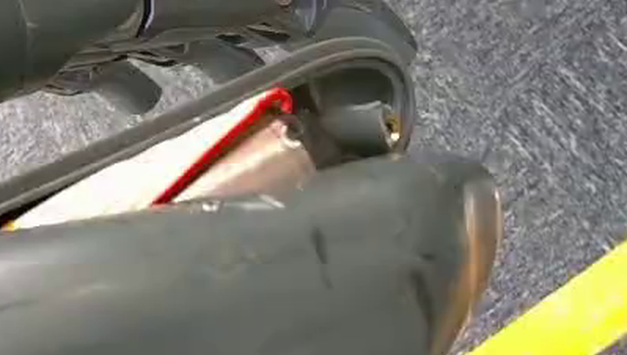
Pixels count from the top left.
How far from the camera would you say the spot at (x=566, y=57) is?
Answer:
Its depth is about 651 mm.
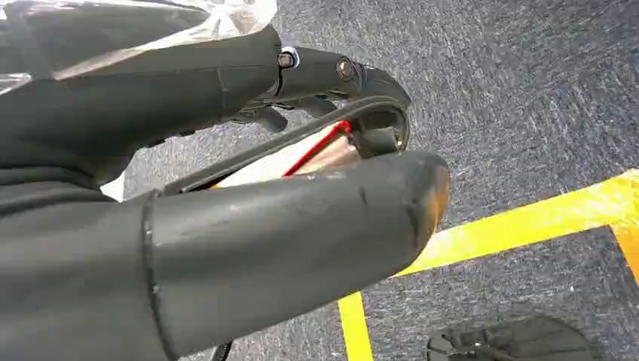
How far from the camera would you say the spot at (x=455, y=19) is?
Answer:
Its depth is about 649 mm.
